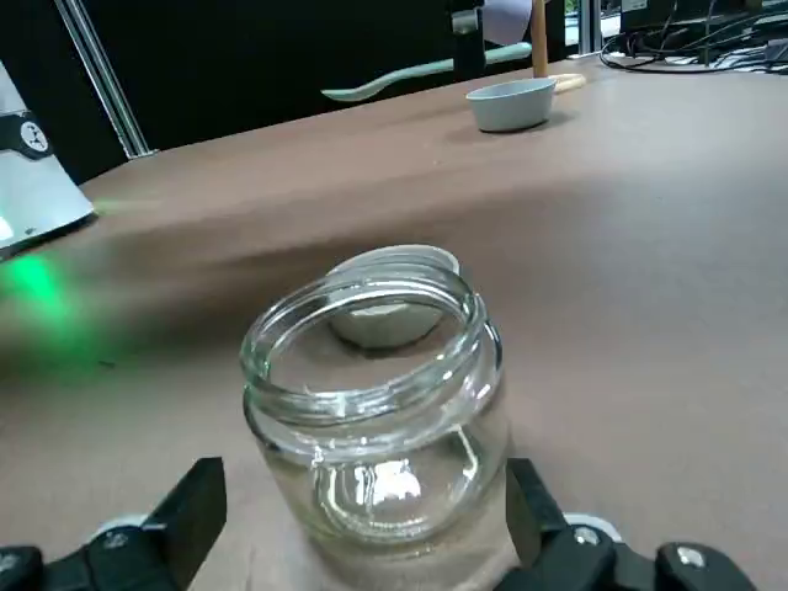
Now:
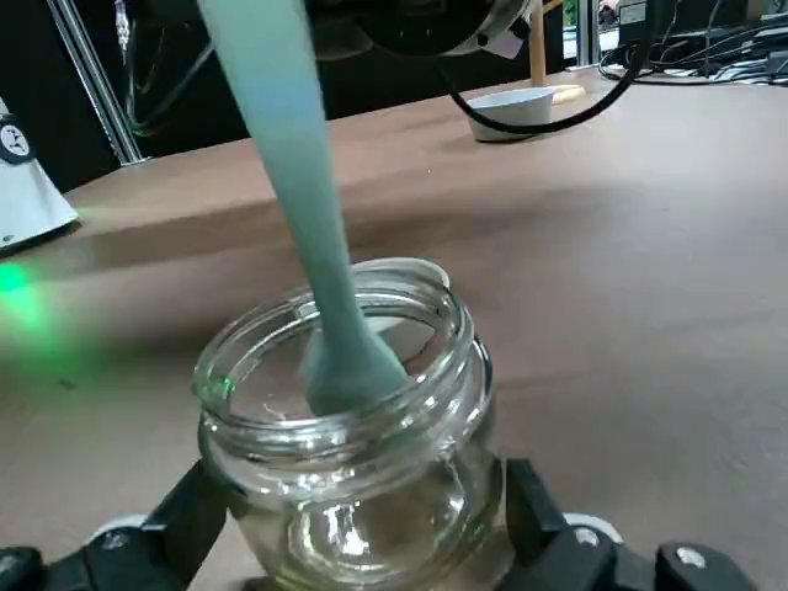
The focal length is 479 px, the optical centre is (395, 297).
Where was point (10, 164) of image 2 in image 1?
[31, 159]
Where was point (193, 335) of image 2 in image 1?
[222, 320]
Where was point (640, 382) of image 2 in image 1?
[637, 353]
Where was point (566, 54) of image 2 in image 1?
[568, 41]
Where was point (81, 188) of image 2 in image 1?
[94, 181]
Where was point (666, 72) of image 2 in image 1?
[667, 59]
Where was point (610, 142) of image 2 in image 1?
[611, 131]
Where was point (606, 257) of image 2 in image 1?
[606, 243]
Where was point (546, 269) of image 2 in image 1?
[550, 254]
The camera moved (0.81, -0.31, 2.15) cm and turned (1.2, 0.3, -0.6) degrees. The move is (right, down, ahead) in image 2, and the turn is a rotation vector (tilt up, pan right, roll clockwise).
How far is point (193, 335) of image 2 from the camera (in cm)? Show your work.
Match in image 1: (222, 320)
Lens distortion: small
With the camera's turn undone = (222, 320) rotated by (-1.2, -0.3, 0.6) degrees = (219, 328)
Shift in x = 219 - 193 = 26 px
Pixels from centre = 219 - 395 = -176 px
Depth = (focal length × move right - pixels from centre × move ahead) / shift = (479 × 0.81 - (-176) × 2.15) / 26 = (387.99 - (-378.4)) / 26 = 766.39 / 26 = 29.5 cm
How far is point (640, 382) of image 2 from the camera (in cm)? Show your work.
Match in image 1: (637, 353)
Lens distortion: small
With the camera's turn undone = (637, 353) rotated by (-1.2, -0.3, 0.6) degrees = (634, 366)
Shift in y = 366 - 382 = -16 px
Pixels from centre = 366 - 297 = 69 px
Depth = (focal length × move down - pixels from centre × move ahead) / shift = (479 × (-0.31) - 69 × 2.15) / (-16) = (-148.49 - 148.35) / (-16) = -296.84 / (-16) = 18.6 cm
